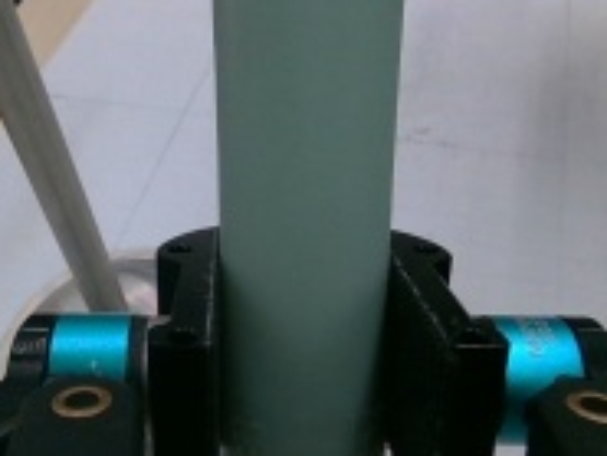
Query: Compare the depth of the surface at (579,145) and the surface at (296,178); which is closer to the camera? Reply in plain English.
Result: The nearer one is the surface at (296,178).
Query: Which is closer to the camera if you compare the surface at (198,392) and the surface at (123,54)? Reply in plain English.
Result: That's the surface at (198,392).
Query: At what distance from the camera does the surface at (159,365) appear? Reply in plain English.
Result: Maybe 74 millimeters.
